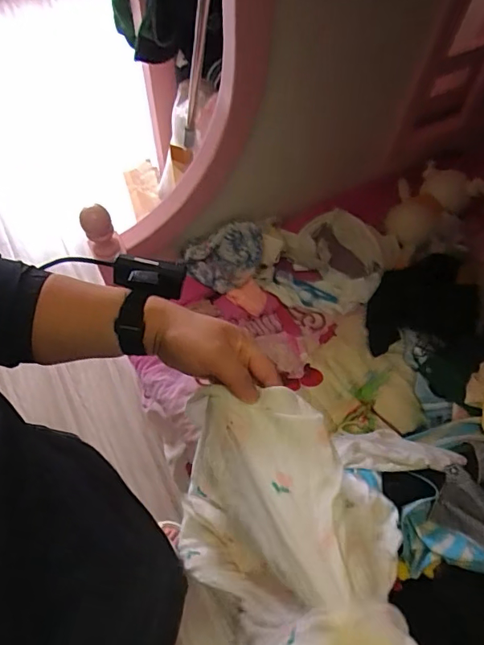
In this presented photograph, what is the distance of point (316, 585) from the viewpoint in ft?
1.030

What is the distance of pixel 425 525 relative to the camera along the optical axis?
2.616ft

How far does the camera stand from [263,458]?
0.386 metres

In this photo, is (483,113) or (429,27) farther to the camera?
(483,113)

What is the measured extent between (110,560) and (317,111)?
0.946m

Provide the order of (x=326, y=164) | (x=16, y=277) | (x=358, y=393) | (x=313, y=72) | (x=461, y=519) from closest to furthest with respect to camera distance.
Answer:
1. (x=16, y=277)
2. (x=461, y=519)
3. (x=313, y=72)
4. (x=358, y=393)
5. (x=326, y=164)

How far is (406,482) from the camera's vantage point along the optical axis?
806 millimetres

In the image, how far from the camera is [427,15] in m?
0.752

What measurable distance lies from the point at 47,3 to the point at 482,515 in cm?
259.2

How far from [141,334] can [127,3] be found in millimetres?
962

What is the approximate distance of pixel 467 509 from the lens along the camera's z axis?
2.439 ft

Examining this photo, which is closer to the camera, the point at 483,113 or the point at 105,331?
the point at 105,331

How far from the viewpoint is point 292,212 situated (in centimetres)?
127.8

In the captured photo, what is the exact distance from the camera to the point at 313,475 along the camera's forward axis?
38.4cm

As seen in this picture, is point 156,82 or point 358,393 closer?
point 358,393

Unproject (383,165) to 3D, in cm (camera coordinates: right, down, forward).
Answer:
(32.0, -34.9, 114.0)

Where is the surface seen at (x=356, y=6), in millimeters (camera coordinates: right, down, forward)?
(164, -448, 738)

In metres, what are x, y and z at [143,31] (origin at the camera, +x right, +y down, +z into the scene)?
(-0.197, -0.570, 1.016)

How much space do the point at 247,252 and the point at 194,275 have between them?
128 millimetres

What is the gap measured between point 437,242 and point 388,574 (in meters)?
0.899

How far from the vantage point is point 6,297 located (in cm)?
41.2

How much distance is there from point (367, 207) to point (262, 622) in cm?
104.7

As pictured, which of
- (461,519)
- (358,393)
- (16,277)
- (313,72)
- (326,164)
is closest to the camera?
(16,277)
